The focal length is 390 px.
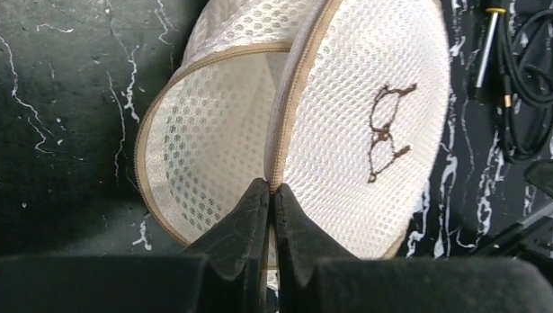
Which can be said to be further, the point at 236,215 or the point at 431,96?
the point at 431,96

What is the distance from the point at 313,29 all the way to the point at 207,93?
0.167ft

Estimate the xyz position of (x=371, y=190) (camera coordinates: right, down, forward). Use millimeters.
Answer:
(49, 17, 200)

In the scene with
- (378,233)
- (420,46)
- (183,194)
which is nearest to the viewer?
(183,194)

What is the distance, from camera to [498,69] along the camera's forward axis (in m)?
0.34

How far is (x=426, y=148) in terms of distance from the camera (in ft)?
0.75

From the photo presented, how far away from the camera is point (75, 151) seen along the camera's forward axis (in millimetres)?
168

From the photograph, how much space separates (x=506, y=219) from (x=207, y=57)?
406 mm

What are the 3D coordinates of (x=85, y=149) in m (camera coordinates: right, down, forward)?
(-0.084, -0.003, 0.170)

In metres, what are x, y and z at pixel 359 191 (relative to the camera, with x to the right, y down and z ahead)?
(0.041, 0.017, 0.192)

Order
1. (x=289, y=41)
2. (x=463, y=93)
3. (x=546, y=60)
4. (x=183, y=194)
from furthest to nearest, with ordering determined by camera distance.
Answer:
(x=546, y=60)
(x=463, y=93)
(x=183, y=194)
(x=289, y=41)

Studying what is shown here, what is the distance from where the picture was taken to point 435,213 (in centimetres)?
33.7

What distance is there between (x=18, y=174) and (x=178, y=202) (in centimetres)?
6.6

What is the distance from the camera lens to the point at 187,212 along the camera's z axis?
166 mm

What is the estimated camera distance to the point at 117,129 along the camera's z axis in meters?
0.18

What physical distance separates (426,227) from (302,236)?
10.75 inches

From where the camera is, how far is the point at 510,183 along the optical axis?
408 mm

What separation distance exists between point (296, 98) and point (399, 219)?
0.12m

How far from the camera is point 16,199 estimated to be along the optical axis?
0.522ft

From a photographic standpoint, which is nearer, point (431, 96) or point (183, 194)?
point (183, 194)

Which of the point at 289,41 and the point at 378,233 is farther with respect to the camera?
the point at 378,233

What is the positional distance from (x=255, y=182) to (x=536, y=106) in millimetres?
341

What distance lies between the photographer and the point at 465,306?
3.2 centimetres
